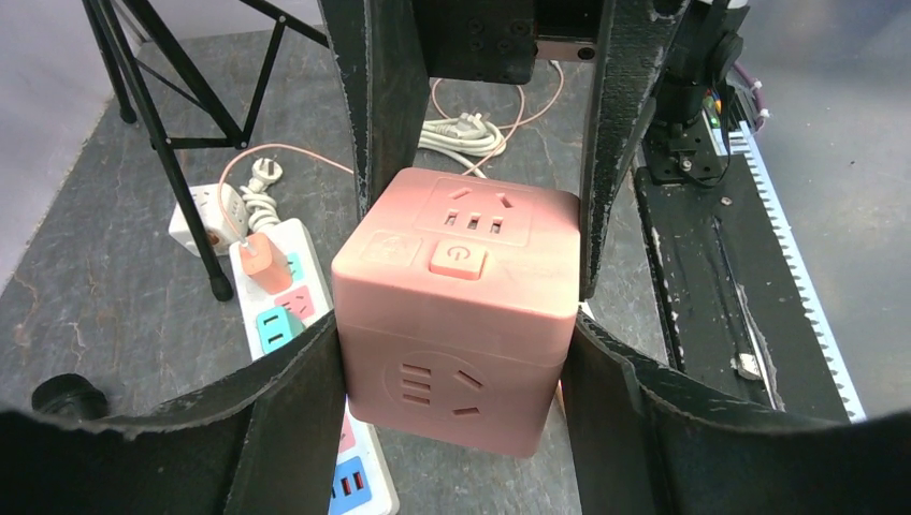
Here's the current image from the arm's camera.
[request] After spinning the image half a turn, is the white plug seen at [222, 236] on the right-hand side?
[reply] yes
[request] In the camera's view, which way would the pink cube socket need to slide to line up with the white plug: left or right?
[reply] left
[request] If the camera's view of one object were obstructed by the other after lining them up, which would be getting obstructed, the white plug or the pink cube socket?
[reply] the white plug
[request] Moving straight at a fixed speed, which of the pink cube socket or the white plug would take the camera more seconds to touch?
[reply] the white plug
